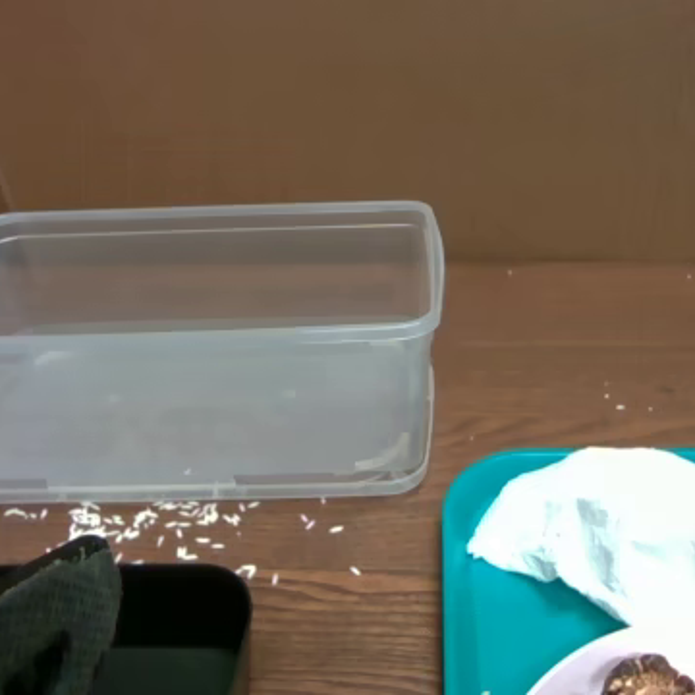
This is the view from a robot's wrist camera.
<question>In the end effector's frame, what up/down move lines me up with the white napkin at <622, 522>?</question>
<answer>It's 11 centimeters down in the gripper's frame.</answer>
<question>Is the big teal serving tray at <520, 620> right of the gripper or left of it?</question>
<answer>That's right.</answer>
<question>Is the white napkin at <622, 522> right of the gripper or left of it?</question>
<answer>That's right.</answer>
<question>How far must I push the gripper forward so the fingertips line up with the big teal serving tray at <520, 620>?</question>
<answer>Looks like 12 centimeters.</answer>
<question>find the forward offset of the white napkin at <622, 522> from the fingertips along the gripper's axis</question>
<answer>Around 13 centimeters to go.</answer>
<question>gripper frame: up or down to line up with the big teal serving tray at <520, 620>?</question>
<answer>Move the gripper down.</answer>
